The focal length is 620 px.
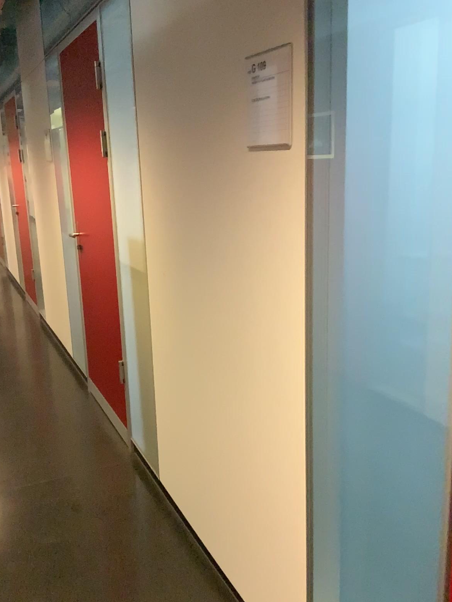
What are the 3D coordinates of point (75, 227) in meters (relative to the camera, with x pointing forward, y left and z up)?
(3.87, 0.94, 0.46)

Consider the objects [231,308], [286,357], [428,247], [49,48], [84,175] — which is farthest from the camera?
[49,48]

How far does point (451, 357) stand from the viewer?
1.00 metres

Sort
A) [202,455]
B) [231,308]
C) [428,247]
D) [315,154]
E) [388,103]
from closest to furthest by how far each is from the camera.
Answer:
1. [428,247]
2. [388,103]
3. [315,154]
4. [231,308]
5. [202,455]

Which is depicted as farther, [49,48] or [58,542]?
[49,48]

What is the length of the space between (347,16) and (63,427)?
9.33 feet

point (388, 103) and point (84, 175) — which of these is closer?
point (388, 103)

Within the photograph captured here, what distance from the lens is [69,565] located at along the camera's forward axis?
2297 millimetres

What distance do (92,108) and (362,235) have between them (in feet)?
8.33

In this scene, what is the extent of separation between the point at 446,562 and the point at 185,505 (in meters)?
1.54

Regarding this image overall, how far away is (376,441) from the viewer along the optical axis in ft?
4.58

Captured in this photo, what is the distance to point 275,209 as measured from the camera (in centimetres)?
150

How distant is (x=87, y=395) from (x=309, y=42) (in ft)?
10.3

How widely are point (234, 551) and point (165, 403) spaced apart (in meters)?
0.73

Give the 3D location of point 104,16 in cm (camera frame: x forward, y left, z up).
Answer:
(272, 54, 126)

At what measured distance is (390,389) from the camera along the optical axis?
134 cm

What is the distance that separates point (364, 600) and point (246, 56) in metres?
1.38

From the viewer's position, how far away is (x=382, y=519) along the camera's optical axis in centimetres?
141

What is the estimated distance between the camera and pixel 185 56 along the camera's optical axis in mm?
1906

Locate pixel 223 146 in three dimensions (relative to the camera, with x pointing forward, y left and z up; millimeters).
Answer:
(1732, 8, 435)

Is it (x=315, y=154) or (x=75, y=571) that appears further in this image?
(x=75, y=571)

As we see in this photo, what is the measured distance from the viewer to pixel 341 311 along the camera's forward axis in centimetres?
143

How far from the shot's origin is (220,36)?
1.67 metres
